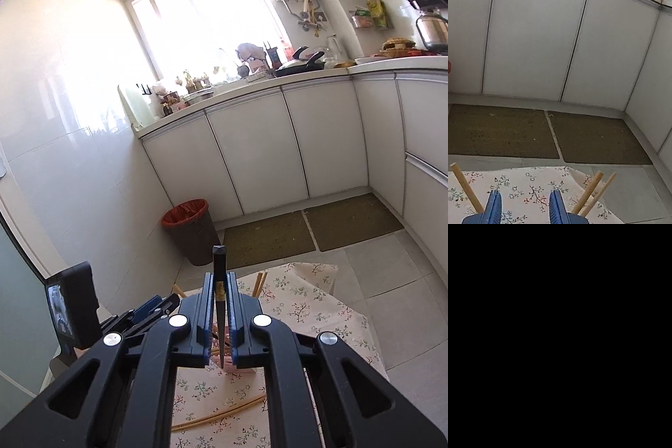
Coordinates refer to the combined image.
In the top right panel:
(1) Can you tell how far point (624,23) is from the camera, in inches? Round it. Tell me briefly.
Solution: Its depth is about 41 in.
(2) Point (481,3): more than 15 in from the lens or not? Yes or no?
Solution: Yes.
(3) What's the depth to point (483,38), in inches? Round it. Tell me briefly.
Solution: About 37 in.
